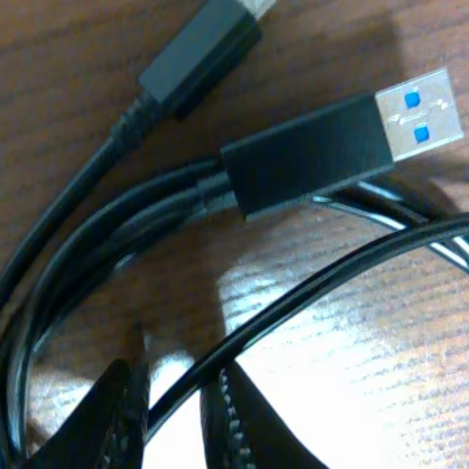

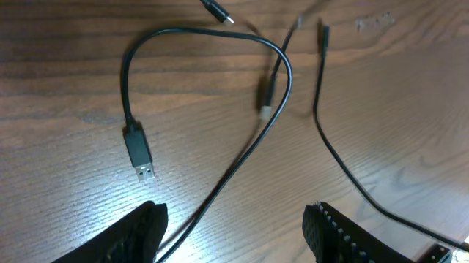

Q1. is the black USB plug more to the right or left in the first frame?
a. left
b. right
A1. b

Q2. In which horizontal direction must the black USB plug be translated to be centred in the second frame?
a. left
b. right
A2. b

